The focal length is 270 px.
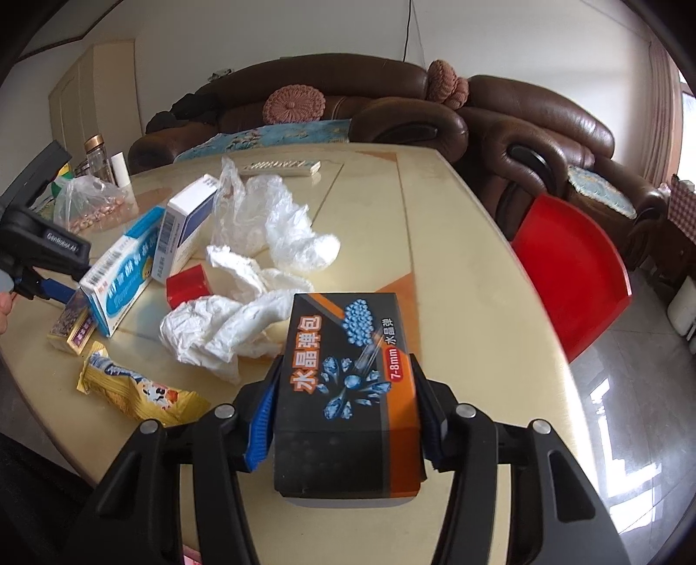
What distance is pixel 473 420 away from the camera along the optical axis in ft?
0.222

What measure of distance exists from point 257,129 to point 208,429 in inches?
56.45

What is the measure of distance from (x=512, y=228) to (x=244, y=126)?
65.53 inches

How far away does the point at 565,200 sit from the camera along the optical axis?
894 mm

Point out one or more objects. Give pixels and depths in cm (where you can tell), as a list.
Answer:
- yellow snack wrapper (139, 391): 9.9 cm
- red chair (570, 270): 29.5 cm
- clear plastic bag (279, 217)
- small red box (187, 285): 15.8 cm

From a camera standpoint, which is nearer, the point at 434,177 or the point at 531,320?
the point at 531,320

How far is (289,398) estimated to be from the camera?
0.090 m

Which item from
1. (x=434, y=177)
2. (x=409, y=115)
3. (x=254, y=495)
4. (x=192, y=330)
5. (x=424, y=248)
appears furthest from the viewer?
(x=409, y=115)

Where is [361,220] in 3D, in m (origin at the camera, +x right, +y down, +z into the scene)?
(0.018, -0.079, 0.282)

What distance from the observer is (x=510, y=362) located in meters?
0.144

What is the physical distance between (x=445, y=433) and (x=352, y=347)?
5.0cm

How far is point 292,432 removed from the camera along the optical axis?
8.1 centimetres

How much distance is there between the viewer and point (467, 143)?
2.942 ft

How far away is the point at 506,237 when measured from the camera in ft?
3.739

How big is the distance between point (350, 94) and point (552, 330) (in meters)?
1.688

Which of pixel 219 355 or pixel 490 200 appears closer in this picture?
pixel 219 355

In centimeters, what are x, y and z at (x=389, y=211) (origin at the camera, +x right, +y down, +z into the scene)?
(5.2, -9.5, 29.9)

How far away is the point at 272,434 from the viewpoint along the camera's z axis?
82 mm
